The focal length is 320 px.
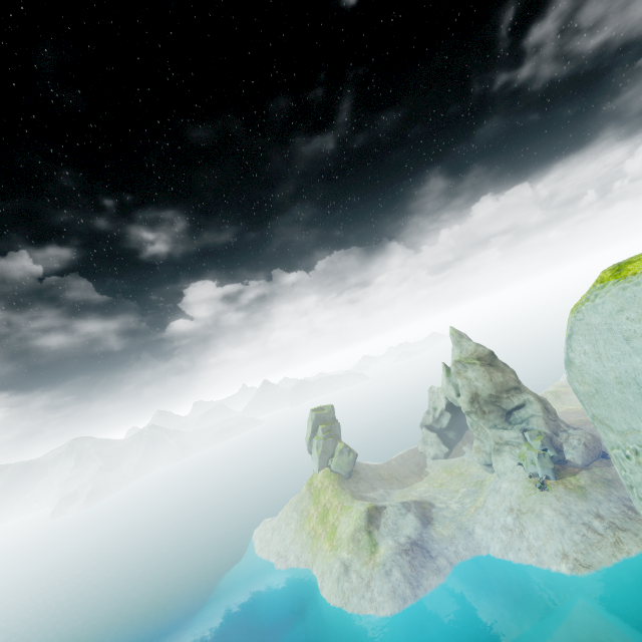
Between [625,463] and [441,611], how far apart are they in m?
58.1

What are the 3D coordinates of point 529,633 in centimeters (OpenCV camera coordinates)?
(2517, 3778, 3881)

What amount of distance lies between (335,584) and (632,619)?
124ft

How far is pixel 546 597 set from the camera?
41.8m

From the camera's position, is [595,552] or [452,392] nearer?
[595,552]

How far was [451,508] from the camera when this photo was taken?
2393 inches

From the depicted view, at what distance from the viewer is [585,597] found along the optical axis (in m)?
39.4

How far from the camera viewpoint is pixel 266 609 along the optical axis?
60.9m

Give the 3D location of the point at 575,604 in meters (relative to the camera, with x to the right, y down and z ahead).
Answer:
(31.32, 34.90, 39.53)

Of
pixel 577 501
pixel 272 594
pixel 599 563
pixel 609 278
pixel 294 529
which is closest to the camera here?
pixel 609 278

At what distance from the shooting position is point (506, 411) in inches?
2505

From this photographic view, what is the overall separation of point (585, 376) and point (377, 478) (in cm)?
8333

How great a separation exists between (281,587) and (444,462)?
145 ft

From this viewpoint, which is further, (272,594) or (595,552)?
(272,594)

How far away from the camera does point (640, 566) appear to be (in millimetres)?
40062

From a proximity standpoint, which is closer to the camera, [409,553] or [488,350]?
[409,553]

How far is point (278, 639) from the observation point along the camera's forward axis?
54500mm

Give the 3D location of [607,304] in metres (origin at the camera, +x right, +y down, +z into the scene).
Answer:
(2.62, -0.15, 2.93)

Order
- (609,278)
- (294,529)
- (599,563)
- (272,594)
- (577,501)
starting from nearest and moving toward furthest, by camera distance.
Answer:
(609,278)
(599,563)
(577,501)
(272,594)
(294,529)

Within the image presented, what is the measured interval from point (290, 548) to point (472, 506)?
3958 centimetres

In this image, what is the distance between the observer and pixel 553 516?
46.9 meters

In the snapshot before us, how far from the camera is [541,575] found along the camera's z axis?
4378cm

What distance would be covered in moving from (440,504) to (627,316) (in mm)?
73149
